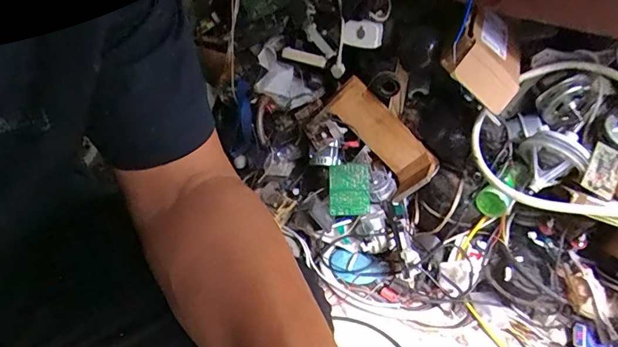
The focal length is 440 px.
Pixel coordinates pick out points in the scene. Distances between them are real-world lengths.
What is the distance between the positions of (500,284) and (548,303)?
10.0 centimetres

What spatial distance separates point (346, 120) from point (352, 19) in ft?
0.805

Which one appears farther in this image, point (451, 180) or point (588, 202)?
point (451, 180)

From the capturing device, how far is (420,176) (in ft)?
3.565

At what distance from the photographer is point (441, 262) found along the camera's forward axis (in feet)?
3.367

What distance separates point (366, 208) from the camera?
1.036 m

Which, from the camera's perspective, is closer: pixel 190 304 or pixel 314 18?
pixel 190 304

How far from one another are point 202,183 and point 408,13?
2.780ft

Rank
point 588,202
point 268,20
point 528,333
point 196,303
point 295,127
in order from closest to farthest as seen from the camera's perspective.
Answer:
1. point 196,303
2. point 588,202
3. point 528,333
4. point 268,20
5. point 295,127

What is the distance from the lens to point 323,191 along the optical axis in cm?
106.9

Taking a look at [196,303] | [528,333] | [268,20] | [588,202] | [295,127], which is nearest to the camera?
[196,303]

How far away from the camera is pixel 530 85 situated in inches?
38.73

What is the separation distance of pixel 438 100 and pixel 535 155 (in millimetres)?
240

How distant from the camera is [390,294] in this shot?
39.50 inches

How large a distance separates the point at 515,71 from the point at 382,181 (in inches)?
15.14

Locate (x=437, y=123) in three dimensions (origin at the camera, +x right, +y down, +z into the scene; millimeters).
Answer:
(303, -117, 1032)

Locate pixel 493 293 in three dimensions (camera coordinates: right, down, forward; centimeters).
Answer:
(41.5, 27.1, 98.6)

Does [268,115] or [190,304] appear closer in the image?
[190,304]

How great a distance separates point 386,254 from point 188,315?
0.806 metres

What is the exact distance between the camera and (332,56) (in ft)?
3.424

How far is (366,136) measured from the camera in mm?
1103

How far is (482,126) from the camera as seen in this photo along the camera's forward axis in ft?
3.209

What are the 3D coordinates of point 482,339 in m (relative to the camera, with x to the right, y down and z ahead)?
(0.379, 0.361, 0.954)
